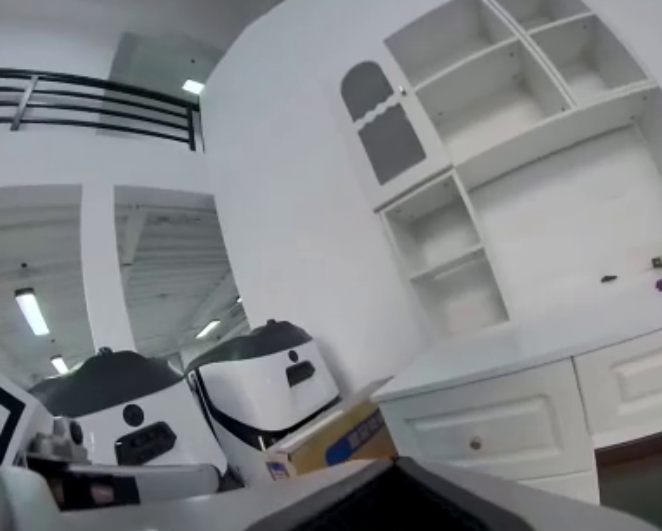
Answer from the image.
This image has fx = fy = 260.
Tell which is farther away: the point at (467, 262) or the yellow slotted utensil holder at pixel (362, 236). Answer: not in this picture
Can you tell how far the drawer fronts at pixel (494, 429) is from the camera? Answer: 0.3 m
